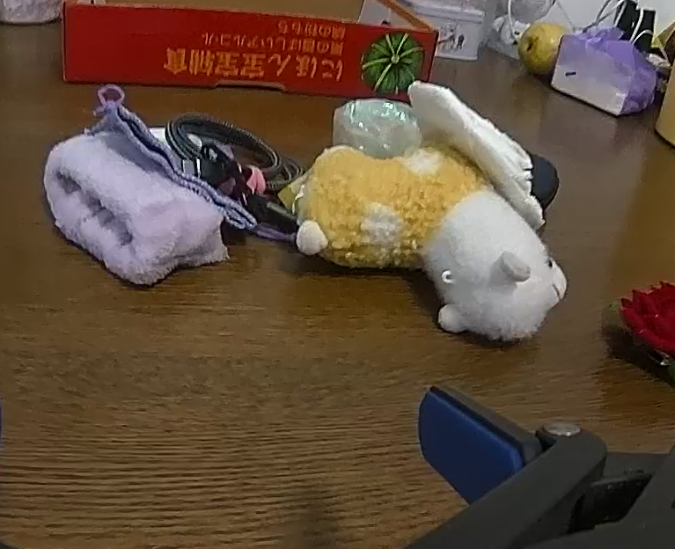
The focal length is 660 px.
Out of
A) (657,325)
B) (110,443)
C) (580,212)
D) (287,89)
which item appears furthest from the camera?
(287,89)

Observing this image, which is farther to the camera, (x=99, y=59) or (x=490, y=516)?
(x=99, y=59)

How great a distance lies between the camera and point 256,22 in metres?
0.509

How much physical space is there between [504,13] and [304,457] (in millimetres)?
813

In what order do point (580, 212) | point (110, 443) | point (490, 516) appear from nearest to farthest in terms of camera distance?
point (490, 516)
point (110, 443)
point (580, 212)

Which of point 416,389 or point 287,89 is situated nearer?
point 416,389

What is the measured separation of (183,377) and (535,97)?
581 mm

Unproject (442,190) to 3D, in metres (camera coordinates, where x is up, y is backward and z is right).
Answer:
(0.040, -0.314, 0.051)

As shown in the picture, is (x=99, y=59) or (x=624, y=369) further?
(x=99, y=59)

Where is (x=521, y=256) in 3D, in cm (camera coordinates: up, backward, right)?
(0.7, -28.6, 8.3)

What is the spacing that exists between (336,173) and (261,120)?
0.671ft

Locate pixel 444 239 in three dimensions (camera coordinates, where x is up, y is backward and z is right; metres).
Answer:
(0.016, -0.304, 0.050)

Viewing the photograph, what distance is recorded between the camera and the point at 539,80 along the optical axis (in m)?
0.770

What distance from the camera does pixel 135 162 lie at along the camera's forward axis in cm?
30.4

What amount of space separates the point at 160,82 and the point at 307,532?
0.427 meters

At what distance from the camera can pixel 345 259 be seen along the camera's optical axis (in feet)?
1.025

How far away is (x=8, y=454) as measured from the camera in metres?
0.199

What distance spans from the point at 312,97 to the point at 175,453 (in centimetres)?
40.4

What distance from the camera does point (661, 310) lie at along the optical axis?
300mm

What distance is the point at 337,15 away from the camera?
74.0cm

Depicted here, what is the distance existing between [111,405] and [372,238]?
0.466 feet

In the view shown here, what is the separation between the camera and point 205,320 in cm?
28.1

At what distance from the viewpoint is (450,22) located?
763 millimetres
